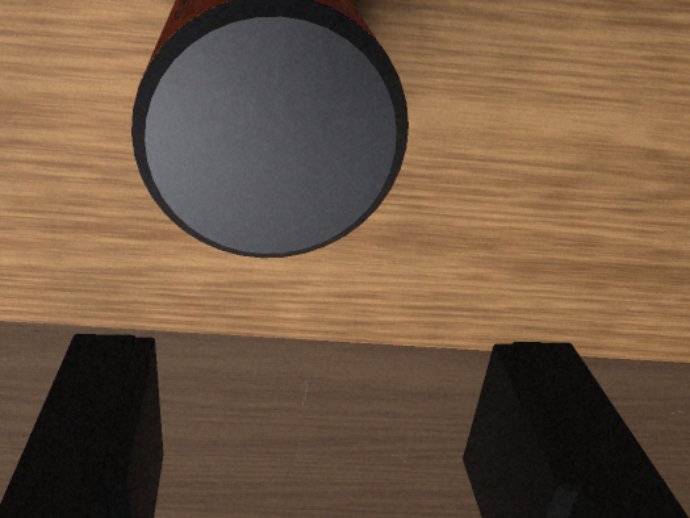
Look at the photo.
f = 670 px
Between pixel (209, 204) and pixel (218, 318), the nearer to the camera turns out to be pixel (209, 204).
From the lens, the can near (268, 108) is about 17 cm away.
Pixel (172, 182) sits 18 cm from the camera.
